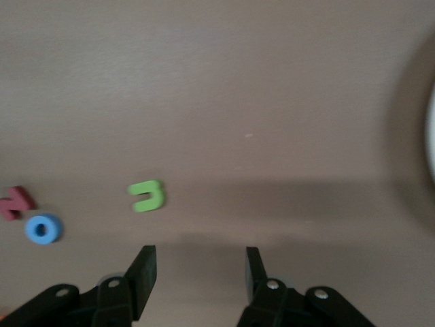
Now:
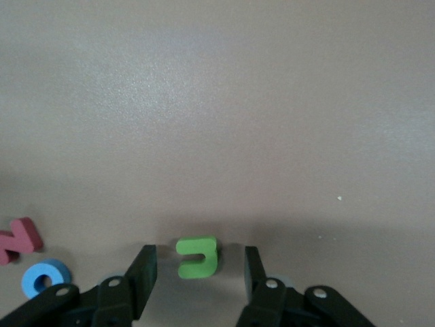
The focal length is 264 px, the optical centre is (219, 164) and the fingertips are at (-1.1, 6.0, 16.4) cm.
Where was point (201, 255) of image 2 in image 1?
[149, 193]
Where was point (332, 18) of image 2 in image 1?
out of view
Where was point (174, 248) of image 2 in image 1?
[128, 191]
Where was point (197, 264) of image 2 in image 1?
[147, 200]
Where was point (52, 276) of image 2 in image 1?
[48, 225]
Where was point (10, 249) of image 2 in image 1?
[11, 209]
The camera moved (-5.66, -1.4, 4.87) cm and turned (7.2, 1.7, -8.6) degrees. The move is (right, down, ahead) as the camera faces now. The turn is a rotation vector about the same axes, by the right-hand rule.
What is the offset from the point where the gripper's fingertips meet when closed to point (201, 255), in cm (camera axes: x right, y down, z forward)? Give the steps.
Same point in image 1: (149, 193)
Lens distortion: small
With the camera's turn undone = (149, 193) rotated by (-7.2, -1.7, 8.6) degrees = (133, 216)
Disparity in x = 133 - 201 = -68 px
Pixels from centre = 133 - 219 = -86 px
Depth = (focal length * move right - pixels from centre * move ahead) / disparity = (264 * (-5.66) - (-86) * 4.87) / (-68) = (-1494.24 - (-418.82)) / (-68) = -1075.42 / (-68) = 15.8 cm
Right of the camera = (x - centre x) * depth / focal length = (201 - 219) * 15.8 / 264 = -1.1 cm
Down from the camera = (y - centre y) * depth / focal length = (255 - 164) * 15.8 / 264 = 5.4 cm
From the fingertips = (right, down, depth) - fingertips = (-1.1, 5.4, 15.8) - (-1.1, 6.0, 16.4) = (0.0, -0.6, -0.6) cm
Would closing now pinch that exact spot? yes
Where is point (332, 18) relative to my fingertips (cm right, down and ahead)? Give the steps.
Same point in image 1: out of view, so can't triangulate
Depth ≈ 16.2 cm
Right of the camera ≈ 7.0 cm
Down from the camera ≈ -9.1 cm
From the fingertips = (right, down, depth) - fingertips = (7.0, -9.1, 16.2) - (-1.1, 6.0, 16.4) = (8.1, -15.1, -0.2) cm
Would closing now pinch that exact spot? no
